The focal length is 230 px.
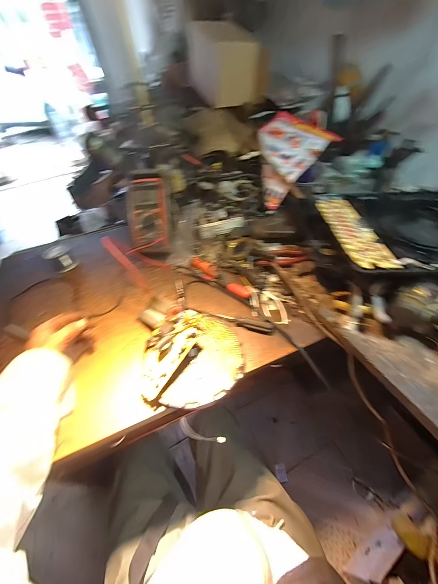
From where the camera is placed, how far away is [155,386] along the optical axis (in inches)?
14.86

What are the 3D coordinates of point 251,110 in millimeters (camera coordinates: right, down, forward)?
(115, -634, 826)

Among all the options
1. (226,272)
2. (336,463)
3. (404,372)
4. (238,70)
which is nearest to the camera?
(404,372)

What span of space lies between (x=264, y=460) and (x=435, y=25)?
59.33 inches

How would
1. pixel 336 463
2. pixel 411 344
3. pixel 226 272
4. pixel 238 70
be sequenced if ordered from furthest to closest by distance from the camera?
pixel 336 463 > pixel 238 70 > pixel 226 272 > pixel 411 344

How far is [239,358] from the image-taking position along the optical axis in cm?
41.9

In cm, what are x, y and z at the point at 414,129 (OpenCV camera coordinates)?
(61.2, -50.8, 72.9)

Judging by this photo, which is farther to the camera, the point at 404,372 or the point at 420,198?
the point at 420,198

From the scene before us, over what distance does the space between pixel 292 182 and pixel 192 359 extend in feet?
1.771

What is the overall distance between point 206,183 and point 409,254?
55.9cm

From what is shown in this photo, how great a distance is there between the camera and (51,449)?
341mm

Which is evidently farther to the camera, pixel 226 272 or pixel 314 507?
pixel 314 507

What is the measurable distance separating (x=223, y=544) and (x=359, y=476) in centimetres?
81.2

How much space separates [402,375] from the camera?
0.360 metres

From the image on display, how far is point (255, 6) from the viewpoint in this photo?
100.4 cm

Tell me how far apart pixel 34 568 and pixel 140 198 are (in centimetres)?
132.2

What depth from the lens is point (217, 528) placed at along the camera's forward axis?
1.343ft

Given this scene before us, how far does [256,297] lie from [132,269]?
0.268 m

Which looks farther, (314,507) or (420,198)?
(314,507)

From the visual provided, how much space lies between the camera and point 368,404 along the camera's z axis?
44.9cm

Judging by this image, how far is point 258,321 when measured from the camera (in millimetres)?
475

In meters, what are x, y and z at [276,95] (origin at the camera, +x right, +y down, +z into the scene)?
(0.197, -0.665, 0.799)

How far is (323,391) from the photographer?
1.021 metres
